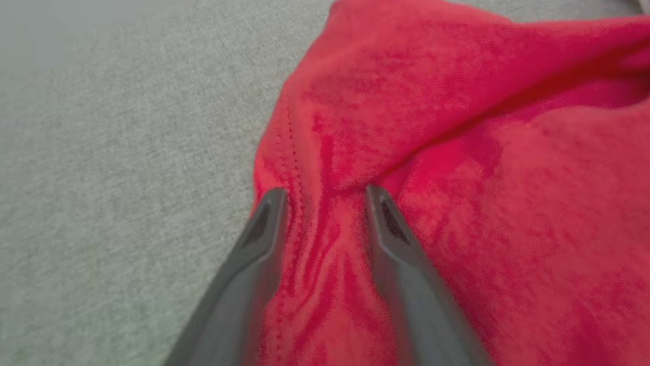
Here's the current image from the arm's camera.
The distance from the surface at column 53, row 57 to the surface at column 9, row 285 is twelve centimetres.
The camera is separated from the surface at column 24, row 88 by fifteen centimetres.
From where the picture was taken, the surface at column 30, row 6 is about forty-one centimetres away.
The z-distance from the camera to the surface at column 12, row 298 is ten centimetres.
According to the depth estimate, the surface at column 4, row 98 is fifteen centimetres from the camera.
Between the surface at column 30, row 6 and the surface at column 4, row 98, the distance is thirty-nine centimetres.
